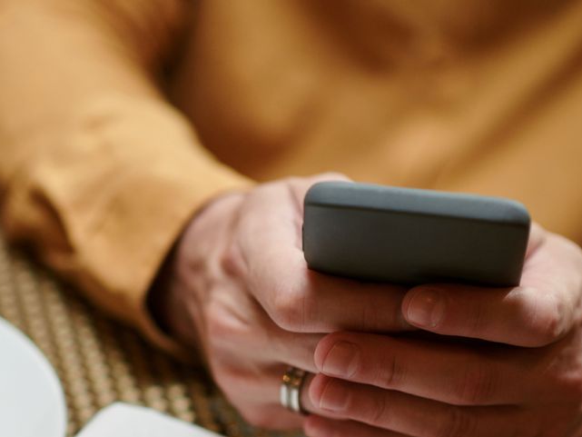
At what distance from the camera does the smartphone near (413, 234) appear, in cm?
Approximately 50.1cm.
